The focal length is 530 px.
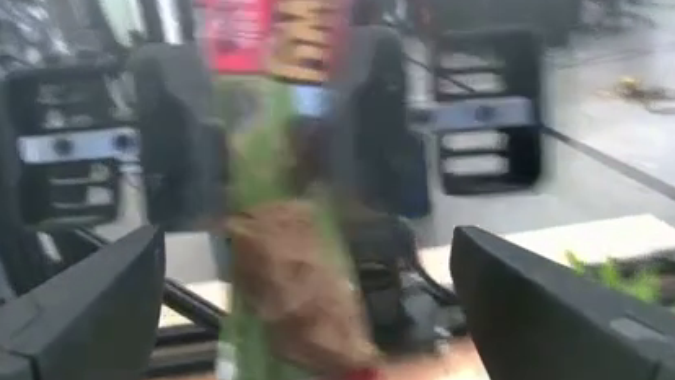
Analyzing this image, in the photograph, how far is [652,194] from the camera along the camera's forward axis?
267.1cm

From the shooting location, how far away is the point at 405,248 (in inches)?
21.80

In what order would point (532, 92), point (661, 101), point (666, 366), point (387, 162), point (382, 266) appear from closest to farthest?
point (666, 366)
point (387, 162)
point (532, 92)
point (382, 266)
point (661, 101)

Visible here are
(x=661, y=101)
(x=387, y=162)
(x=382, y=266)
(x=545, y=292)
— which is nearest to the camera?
(x=545, y=292)

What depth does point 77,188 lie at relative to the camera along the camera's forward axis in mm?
179

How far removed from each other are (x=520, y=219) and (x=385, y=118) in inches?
100.48

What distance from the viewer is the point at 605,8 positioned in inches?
186.23

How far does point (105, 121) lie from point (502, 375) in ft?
0.492

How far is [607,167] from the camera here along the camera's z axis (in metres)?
3.029

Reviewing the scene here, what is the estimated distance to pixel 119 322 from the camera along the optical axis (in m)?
0.080

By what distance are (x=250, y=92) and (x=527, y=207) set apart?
2738mm

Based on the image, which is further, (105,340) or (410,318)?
(410,318)

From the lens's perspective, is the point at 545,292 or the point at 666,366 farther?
the point at 545,292

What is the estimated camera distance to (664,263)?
64.4 cm

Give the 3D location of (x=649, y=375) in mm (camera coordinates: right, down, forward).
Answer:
(36, 21, 67)

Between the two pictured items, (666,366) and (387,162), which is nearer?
(666,366)

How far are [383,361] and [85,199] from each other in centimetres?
45.3

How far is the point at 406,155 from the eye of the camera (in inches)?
6.74

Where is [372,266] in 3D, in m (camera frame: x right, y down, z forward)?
(0.035, 0.079, 0.570)

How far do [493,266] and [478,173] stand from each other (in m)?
0.105

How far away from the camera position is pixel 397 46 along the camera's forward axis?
0.166 meters

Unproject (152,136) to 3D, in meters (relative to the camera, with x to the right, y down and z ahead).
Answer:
(-0.059, -0.017, 0.163)

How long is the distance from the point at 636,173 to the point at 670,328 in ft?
10.508
